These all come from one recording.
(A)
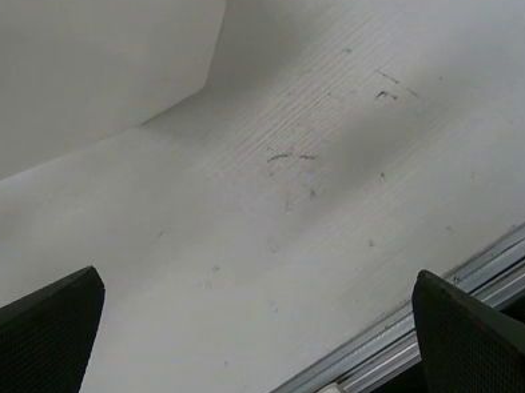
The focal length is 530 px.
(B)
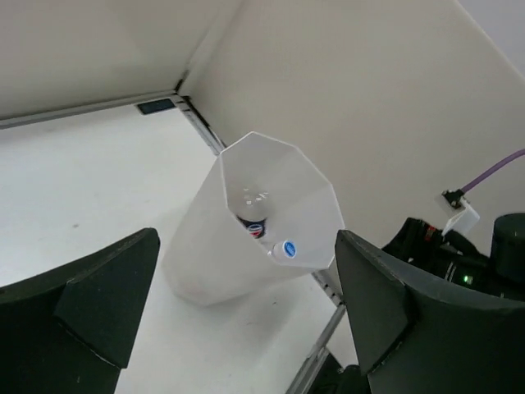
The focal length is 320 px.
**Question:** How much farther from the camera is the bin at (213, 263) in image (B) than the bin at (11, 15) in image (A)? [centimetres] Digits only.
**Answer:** 32.0

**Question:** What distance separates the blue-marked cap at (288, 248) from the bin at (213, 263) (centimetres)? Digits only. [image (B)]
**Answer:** 12.2

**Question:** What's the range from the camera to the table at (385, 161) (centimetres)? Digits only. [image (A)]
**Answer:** 36.4

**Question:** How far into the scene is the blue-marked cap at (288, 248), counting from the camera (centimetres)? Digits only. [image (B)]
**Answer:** 50.8

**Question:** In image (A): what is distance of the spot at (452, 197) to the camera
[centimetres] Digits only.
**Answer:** 35.7

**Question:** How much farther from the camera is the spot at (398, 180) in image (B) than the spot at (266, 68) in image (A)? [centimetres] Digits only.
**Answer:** 31.9

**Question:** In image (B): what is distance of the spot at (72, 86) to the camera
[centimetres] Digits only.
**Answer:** 61.7

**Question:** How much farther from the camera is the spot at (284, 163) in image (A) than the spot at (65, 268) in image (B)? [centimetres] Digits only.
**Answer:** 28.7

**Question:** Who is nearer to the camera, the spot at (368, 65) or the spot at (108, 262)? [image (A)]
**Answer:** spot at (368, 65)

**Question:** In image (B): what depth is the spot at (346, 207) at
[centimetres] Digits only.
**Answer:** 79.1

